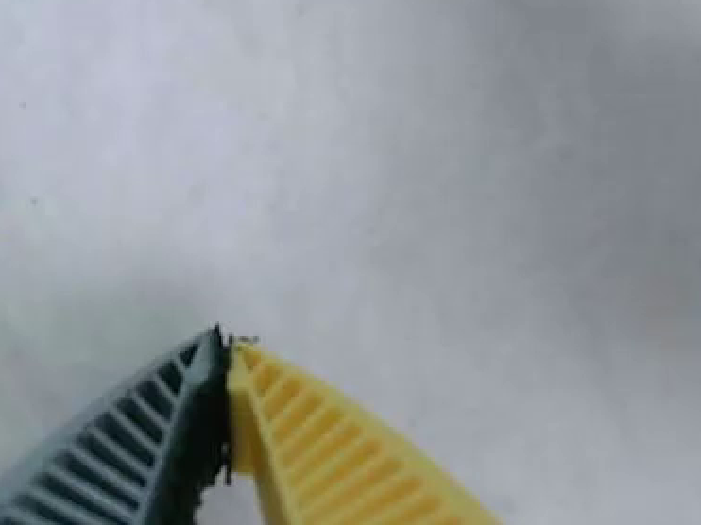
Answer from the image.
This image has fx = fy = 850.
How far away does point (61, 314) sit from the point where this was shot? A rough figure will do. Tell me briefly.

In this image, the depth of point (61, 314) is roughly 149 mm.

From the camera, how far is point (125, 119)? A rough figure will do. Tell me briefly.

Point (125, 119) has a depth from the camera of 154 mm.

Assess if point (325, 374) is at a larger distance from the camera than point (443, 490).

Yes.

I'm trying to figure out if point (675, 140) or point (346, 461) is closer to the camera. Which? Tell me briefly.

In the depth comparison of point (675, 140) and point (346, 461), the closer one is point (346, 461).

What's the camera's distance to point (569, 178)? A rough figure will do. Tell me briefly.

The z-distance from the camera to point (569, 178) is 151 mm.

